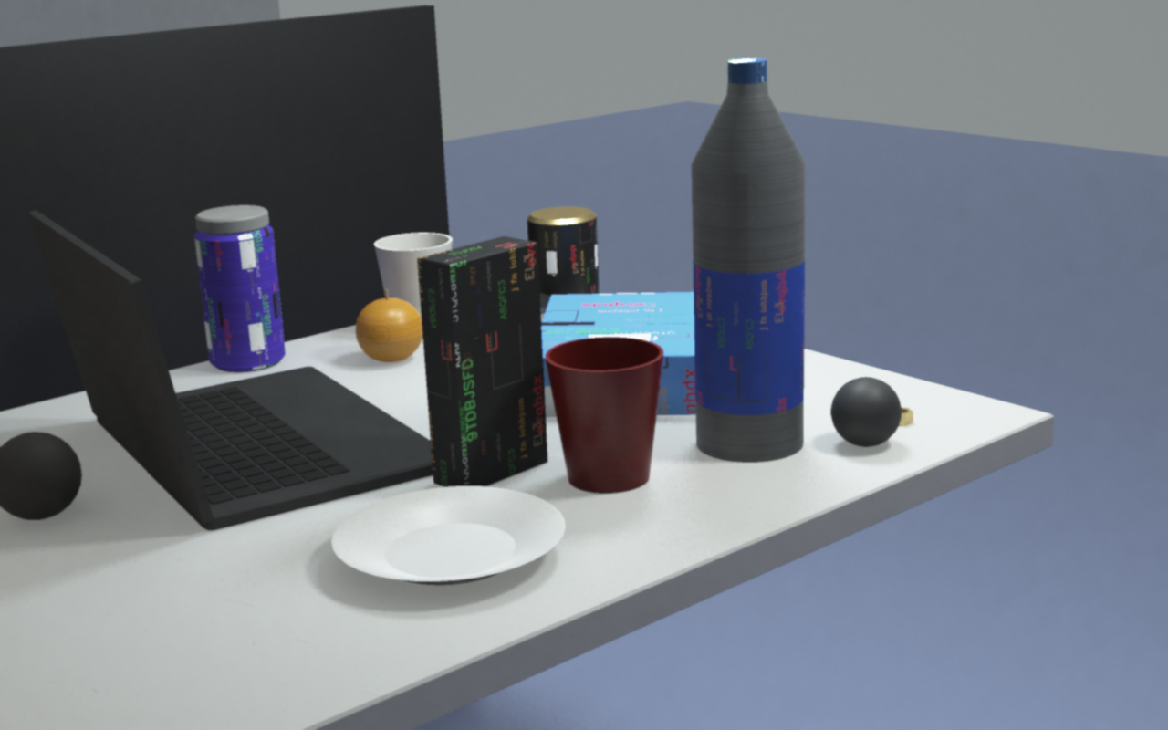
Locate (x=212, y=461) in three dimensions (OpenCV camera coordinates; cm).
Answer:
(-29.9, 7.7, 123.6)

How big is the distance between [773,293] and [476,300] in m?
0.228

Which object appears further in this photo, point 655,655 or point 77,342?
point 655,655

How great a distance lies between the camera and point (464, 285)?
3.739 ft

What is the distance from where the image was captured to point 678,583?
1.038m

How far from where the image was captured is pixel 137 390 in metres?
1.165

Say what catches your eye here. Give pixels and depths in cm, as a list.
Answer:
- can (566, 249): 160.6 cm

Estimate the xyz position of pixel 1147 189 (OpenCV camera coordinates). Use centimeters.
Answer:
(191.4, -59.7, 522.5)

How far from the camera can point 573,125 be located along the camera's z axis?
706.2 centimetres

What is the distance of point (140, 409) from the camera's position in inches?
46.55

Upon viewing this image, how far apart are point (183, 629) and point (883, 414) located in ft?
1.837

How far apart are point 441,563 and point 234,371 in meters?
0.527

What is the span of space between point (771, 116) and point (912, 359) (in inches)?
96.52

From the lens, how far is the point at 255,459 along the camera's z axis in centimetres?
123.6

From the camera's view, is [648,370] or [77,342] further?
[77,342]

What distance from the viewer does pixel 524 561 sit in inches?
40.09

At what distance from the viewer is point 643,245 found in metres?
4.727
